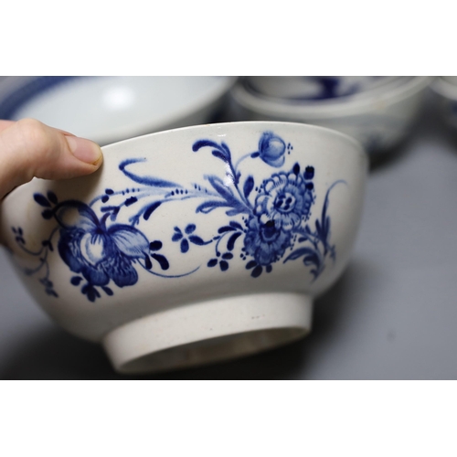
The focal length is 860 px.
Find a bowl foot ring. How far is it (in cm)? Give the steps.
Pixel: (208, 333)
Edges: (106, 351), (311, 311)
Apparent size = sqrt((311 - 106)^2 + (351 - 311)^2) = 209 px
Physical size: about 9.0 cm
Depth = focal length * physical size / apparent size = 860 * 9.0 / 209 = 37.0 cm
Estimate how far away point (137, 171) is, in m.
0.330
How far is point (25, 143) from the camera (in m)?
0.331
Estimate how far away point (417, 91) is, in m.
0.487
